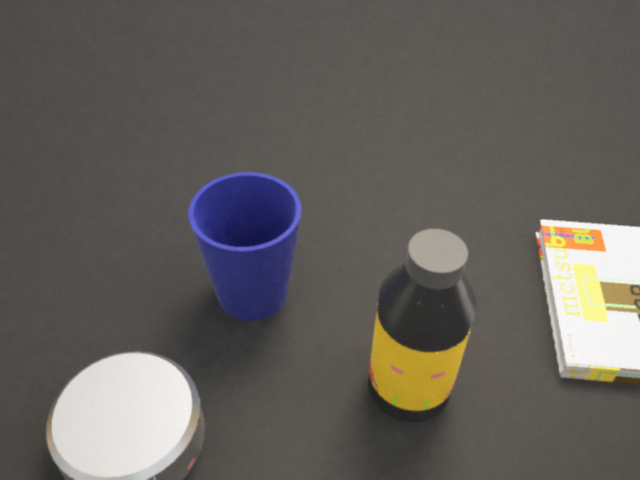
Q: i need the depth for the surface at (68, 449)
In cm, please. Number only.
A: 36.6
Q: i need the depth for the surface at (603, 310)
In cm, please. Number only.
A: 46.2
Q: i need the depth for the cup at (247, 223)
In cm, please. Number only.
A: 47.2
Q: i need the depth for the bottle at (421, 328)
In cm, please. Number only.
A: 35.2
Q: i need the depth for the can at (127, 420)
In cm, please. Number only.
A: 37.8
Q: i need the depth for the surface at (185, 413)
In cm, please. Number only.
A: 38.1
